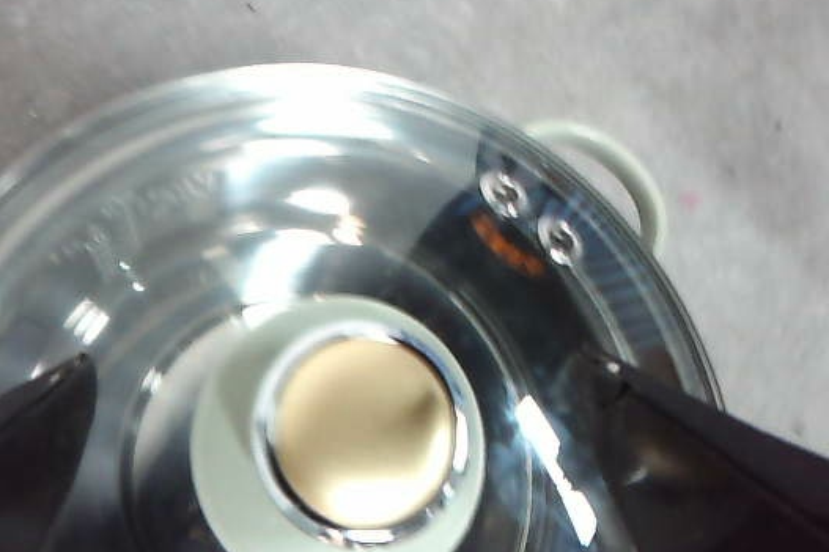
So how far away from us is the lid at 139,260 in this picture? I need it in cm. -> 25.2 cm
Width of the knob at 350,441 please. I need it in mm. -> 39 mm
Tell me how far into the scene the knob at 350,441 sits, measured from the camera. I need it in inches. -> 5.9 in
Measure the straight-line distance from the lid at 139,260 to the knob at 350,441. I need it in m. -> 0.130 m
